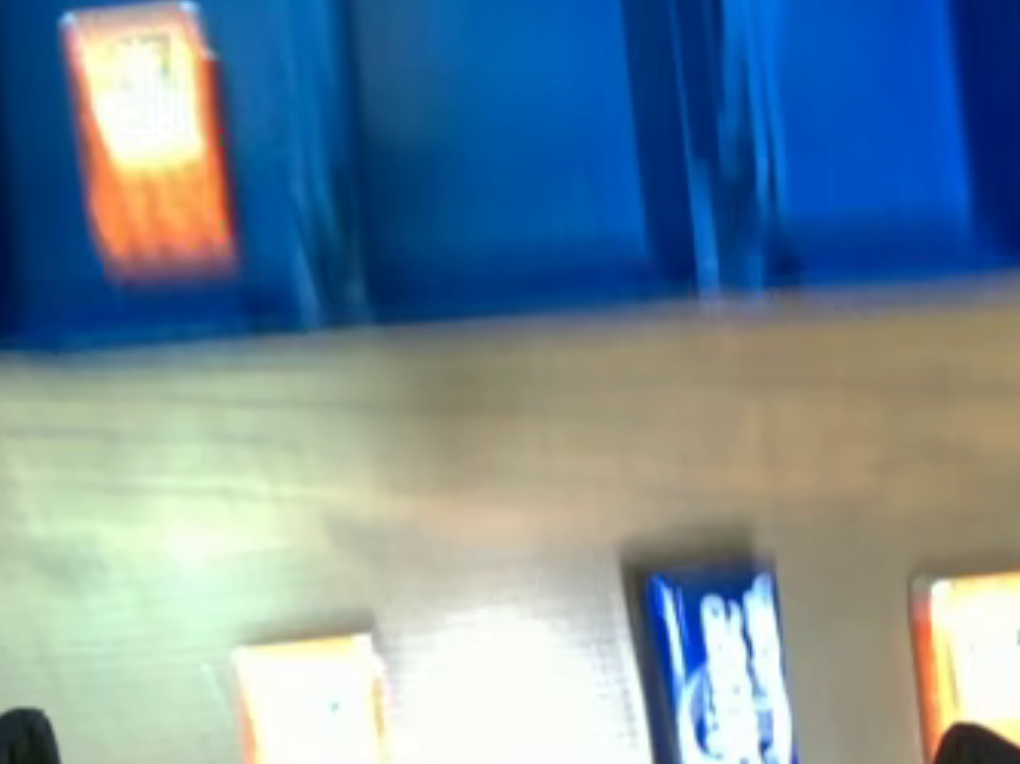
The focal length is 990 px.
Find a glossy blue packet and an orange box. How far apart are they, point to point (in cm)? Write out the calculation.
Glossy blue packet: pixel (707, 616), depth ≈ 26.6 cm
Orange box: pixel (144, 68), depth ≈ 23.5 cm
Difference in the image plane ≈ 19.7 cm
Depth difference = 26.6 - 23.5 = 3.1 cm
Straight-line distance = sqrt(difference in the image plane^2 + depth difference^2) = sqrt(19.7^2 + 3.1^2) = 19.9 cm
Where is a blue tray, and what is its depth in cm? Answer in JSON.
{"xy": [610, 83], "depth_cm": 28.5}
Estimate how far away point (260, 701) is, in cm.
26.9
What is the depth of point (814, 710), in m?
0.289
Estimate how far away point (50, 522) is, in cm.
27.2
